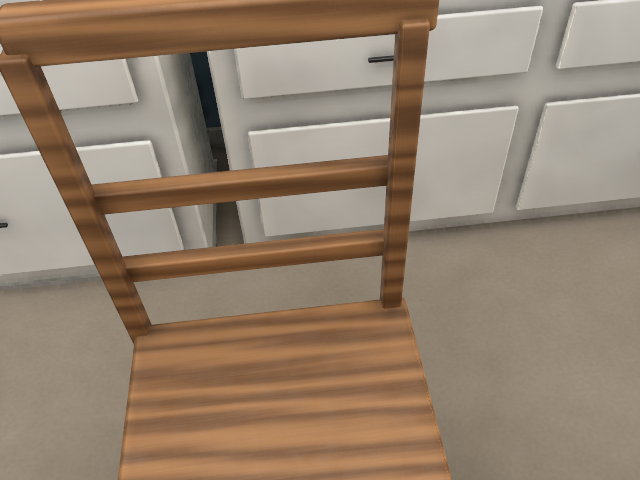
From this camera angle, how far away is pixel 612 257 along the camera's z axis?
179.7cm

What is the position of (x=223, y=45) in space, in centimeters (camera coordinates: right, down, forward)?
(-11.2, -22.6, 69.3)

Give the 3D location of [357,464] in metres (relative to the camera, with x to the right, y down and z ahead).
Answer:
(0.056, 0.338, 0.897)

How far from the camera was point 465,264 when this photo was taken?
5.907 feet

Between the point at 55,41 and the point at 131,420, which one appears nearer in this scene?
the point at 55,41

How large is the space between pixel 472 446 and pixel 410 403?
1.826 feet

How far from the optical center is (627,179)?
1789 millimetres

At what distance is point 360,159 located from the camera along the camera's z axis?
883mm

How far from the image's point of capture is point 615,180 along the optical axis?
1786 mm

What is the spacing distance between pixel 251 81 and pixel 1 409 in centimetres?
105.1

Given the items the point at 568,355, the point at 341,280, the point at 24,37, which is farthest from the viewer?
the point at 341,280

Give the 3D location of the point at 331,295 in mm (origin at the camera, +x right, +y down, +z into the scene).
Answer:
(34, 162, 1741)

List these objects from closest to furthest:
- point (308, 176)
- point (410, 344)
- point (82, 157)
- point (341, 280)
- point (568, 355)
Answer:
1. point (308, 176)
2. point (410, 344)
3. point (82, 157)
4. point (568, 355)
5. point (341, 280)

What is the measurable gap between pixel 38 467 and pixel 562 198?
5.291 ft

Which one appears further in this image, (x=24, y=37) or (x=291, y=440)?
(x=291, y=440)

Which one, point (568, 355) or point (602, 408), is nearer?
point (602, 408)

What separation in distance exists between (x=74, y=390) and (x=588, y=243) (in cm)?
154.5

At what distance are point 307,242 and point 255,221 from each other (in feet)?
2.679

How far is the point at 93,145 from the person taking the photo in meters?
1.446

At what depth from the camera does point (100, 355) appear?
64.26 inches

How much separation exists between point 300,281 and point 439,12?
32.93 inches

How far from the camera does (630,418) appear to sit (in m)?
1.452

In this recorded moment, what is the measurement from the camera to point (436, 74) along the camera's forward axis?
144.9 cm
